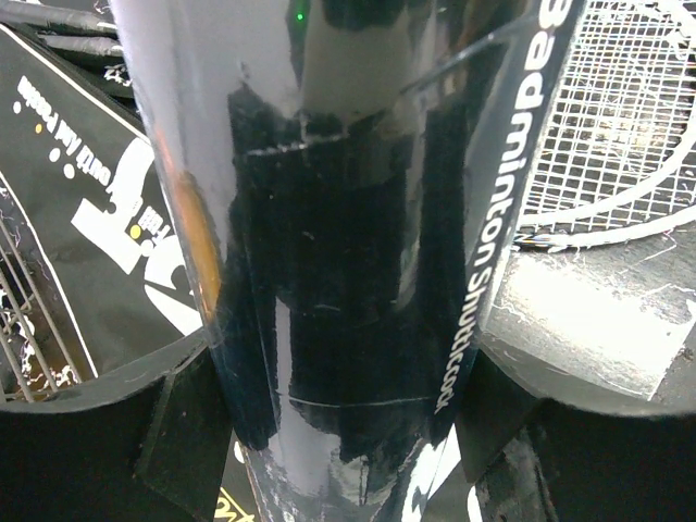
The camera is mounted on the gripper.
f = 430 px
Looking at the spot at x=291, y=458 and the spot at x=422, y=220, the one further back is the spot at x=291, y=458.
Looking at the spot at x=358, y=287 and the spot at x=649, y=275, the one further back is the spot at x=649, y=275.
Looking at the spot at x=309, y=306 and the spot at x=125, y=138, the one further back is the spot at x=125, y=138.
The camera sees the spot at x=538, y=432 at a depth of 0.076 m.
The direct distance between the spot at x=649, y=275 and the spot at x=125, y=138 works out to 0.386 m.
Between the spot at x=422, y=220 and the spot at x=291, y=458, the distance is 0.072 m.
